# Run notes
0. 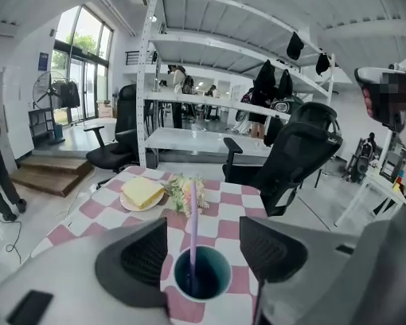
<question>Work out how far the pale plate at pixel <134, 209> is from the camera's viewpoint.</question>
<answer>12.7 in.</answer>
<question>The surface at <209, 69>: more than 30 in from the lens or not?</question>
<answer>Yes.</answer>
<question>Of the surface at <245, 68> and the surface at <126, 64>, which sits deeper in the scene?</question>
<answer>The surface at <126, 64>.</answer>
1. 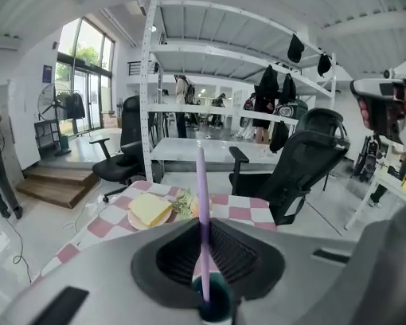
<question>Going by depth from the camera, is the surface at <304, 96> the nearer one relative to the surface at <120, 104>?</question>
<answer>Yes.</answer>
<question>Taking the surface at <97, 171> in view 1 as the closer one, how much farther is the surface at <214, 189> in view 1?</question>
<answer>17.6 in.</answer>
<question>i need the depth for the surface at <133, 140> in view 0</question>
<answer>37.6 in.</answer>
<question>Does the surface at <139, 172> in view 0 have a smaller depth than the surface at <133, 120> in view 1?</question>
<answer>Yes.</answer>
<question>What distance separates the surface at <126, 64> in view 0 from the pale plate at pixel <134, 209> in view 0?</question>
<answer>306.4 in.</answer>
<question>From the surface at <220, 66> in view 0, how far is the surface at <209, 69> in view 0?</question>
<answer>5.6 in.</answer>
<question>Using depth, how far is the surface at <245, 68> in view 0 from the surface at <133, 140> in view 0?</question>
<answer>52.7 in.</answer>
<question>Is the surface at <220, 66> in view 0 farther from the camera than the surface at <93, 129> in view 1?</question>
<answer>No.</answer>
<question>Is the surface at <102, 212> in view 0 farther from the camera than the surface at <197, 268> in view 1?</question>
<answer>Yes.</answer>
